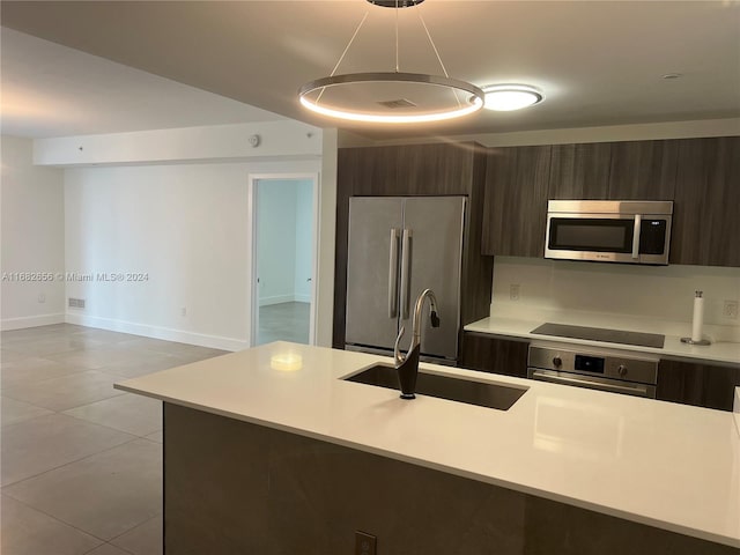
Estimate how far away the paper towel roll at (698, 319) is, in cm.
350.8
